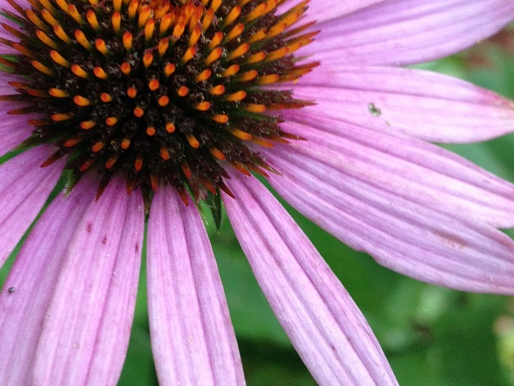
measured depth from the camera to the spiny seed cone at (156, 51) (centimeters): 15.0
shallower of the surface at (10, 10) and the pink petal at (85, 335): pink petal at (85, 335)
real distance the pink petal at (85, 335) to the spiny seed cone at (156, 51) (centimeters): 3.6
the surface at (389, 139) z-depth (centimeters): 14.8
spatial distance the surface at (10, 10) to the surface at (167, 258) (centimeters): 3.7
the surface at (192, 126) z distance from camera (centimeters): 14.9
